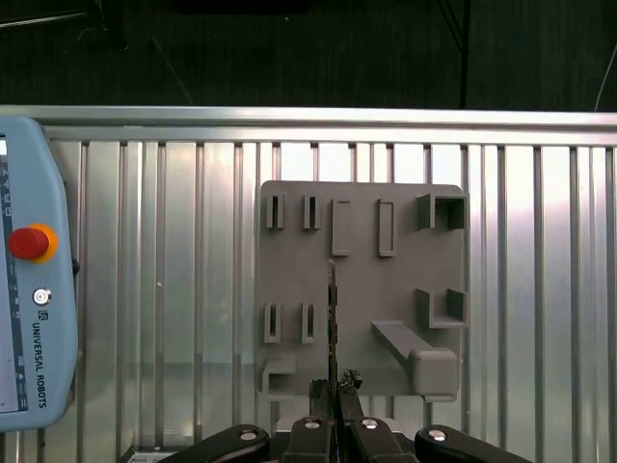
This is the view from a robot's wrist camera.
Does the spot at pixel (21, 401) appear deeper in the image than the spot at pixel (300, 63)? Answer yes or no. No.
From the camera, how far is the spot at pixel (305, 253)? I need it in mm. Digits only. 390
Between the spot at pixel (25, 22) and the spot at pixel (446, 363), which is nearer the lens? spot at pixel (446, 363)
In this image, is the spot at pixel (234, 75) over 3000mm away from the camera? Answer yes or no. No.
Tell me the distance between the spot at pixel (234, 75) and the spot at pixel (21, 401). I need it in mm. Digits only. 1089
What's the range from the camera to the spot at pixel (454, 20)? I need it in mm. Digits only. 1145
